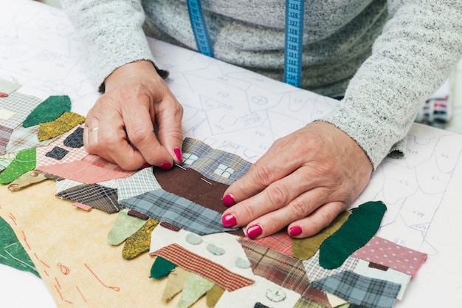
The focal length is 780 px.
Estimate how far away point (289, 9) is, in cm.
95.3
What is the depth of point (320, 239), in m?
0.778
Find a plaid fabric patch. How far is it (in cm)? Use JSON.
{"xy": [177, 211], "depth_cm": 80.1}
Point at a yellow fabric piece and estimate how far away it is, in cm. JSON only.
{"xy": [316, 239], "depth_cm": 77.8}
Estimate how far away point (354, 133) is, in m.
0.837
